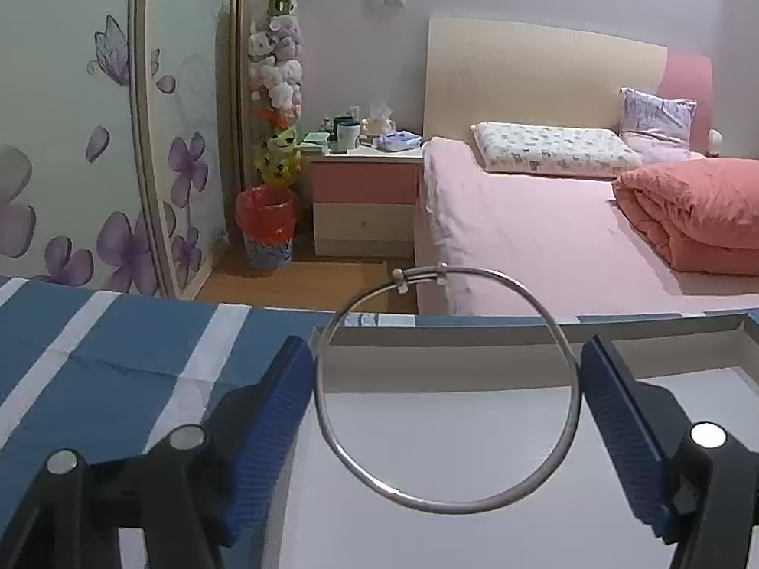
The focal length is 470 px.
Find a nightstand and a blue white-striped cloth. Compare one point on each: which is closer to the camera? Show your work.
Nightstand: pixel (363, 192), depth ≈ 187.1 cm
Blue white-striped cloth: pixel (134, 368), depth ≈ 25.6 cm
Depths: 25.6 < 187.1
Answer: blue white-striped cloth
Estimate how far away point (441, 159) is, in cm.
182.4
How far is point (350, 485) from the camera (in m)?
0.205
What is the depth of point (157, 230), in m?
1.299
